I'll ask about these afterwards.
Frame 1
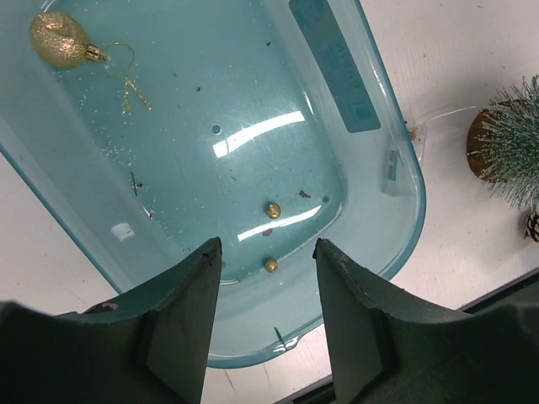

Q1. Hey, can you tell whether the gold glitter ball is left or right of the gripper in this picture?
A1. Left

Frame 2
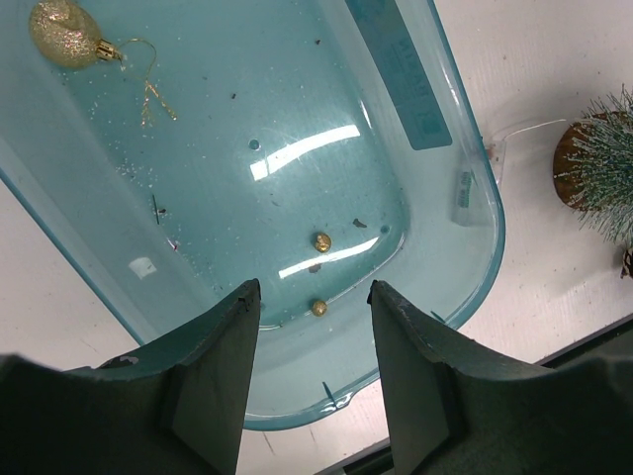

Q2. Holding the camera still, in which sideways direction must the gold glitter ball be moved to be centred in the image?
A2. Right

